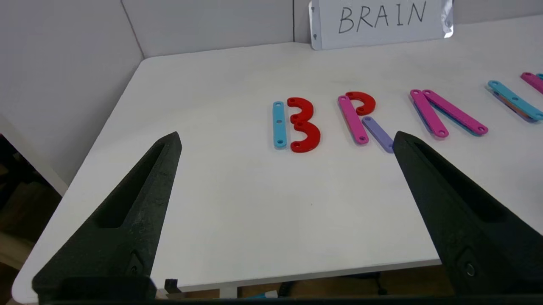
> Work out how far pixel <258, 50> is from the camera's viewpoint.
67.1 cm
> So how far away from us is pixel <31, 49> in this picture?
41.0 cm
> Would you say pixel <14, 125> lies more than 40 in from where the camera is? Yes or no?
no
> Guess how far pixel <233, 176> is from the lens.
39.5 cm
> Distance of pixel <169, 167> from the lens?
10.6 cm
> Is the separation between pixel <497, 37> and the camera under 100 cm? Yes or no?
yes
